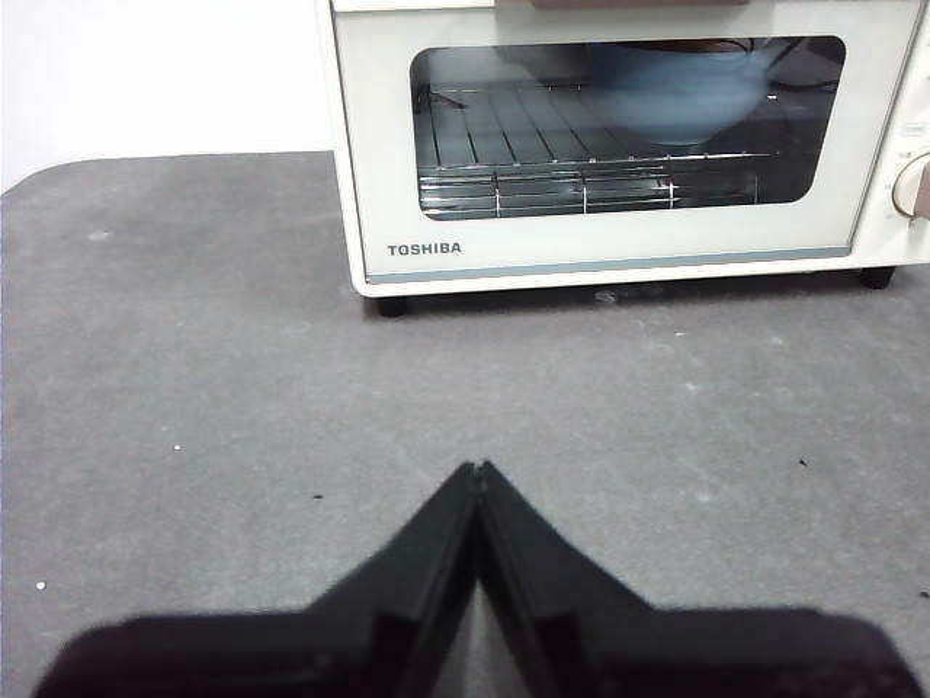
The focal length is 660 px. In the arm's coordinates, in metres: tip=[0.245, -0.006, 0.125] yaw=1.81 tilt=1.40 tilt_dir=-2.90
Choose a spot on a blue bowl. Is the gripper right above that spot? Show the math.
Blue bowl: at (676, 90)
Where the gripper would land: below the image
Error right in the image ≈ 0.099 m
Error up in the image ≈ 0.258 m
Image right, in the arm's axes = (cos(yaw), sin(yaw)) = (cos(1.81), sin(1.81)) = (-0.237, 0.972)
Image up, in the arm's axes = (-sin(yaw), cos(yaw)) = (-0.972, -0.237)
Move = error right × image right + error up × image up = 0.099 × (-0.237, 0.972) + 0.258 × (-0.972, -0.237) = (-0.274, 0.035) m
Target = tip + move = (0.245, -0.006) + (-0.274, 0.035) = (-0.029, 0.029) m
Length of the move = √((-0.274)² + 0.035²) = 0.276 m
Lined up (within 0.02 m)? 0.276 ≥ 0.02, so no
